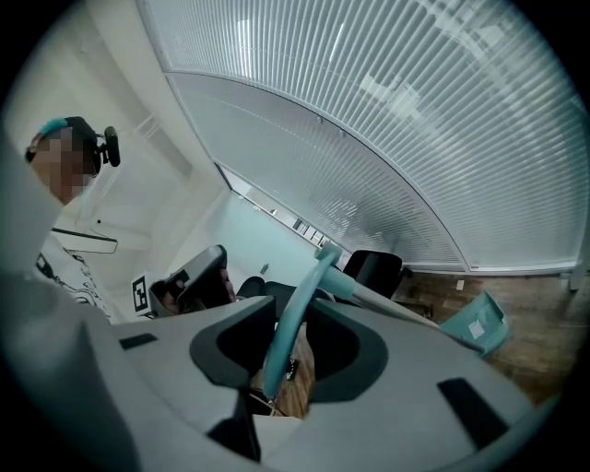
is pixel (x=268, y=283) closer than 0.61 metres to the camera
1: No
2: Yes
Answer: 1
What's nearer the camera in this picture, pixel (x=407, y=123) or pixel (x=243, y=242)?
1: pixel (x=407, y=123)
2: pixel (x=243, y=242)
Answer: 1
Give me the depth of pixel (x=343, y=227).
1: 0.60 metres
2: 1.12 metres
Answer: 2
